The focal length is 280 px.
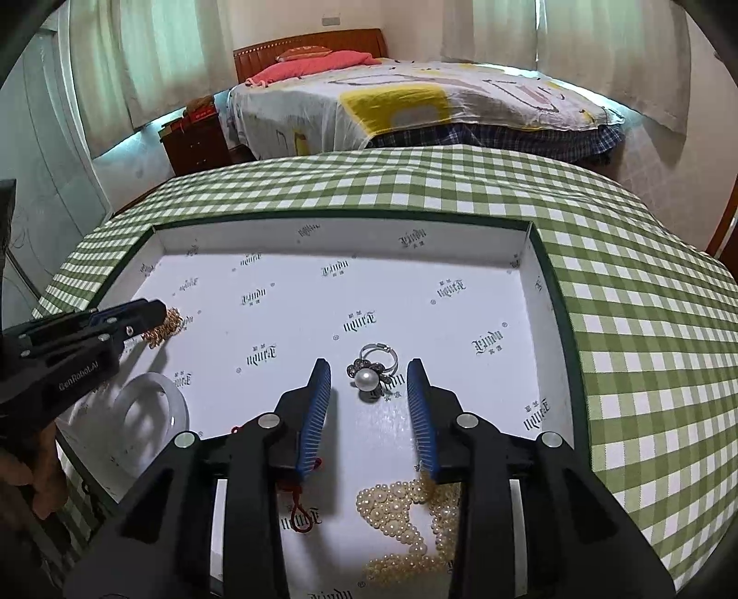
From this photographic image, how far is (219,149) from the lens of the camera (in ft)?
5.416

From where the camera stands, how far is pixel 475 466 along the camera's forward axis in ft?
0.193

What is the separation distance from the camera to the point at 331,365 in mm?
144

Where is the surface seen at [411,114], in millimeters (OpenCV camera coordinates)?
(78, -331, 436)

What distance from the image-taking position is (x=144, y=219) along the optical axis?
1.064 feet

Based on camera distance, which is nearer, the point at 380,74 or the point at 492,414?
the point at 492,414

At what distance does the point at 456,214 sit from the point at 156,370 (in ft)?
0.729

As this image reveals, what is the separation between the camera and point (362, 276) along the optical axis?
0.605 ft

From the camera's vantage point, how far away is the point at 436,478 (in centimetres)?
6.4

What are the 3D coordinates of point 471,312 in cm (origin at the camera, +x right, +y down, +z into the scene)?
(5.9, 0.9, 15.7)

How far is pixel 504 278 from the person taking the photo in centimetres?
17.1

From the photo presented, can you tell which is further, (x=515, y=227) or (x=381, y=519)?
(x=515, y=227)

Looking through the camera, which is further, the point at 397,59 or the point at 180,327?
the point at 397,59

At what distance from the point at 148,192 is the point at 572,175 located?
2.716 metres

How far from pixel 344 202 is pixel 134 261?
0.214m

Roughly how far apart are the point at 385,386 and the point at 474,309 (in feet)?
0.226

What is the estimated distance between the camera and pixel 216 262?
214mm
